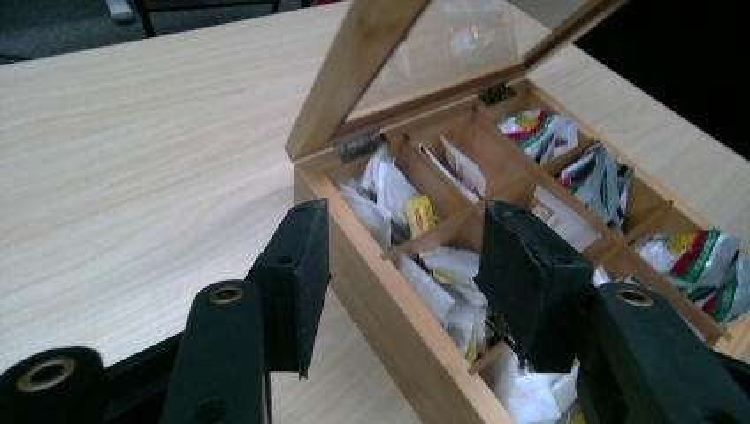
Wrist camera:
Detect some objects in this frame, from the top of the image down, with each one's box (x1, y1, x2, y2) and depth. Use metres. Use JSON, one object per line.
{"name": "white tea bag", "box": [359, 143, 391, 193], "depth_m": 0.236}
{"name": "white tea bag", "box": [375, 159, 421, 228], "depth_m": 0.238}
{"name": "white tea bag", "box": [340, 180, 391, 251], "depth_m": 0.222}
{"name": "white tea bag", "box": [531, 186, 601, 253], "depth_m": 0.258}
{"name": "white tea bag", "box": [398, 256, 455, 327], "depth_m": 0.198}
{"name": "white tea bag", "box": [593, 265, 612, 286], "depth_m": 0.235}
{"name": "white tea bag", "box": [446, 299, 476, 353], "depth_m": 0.210}

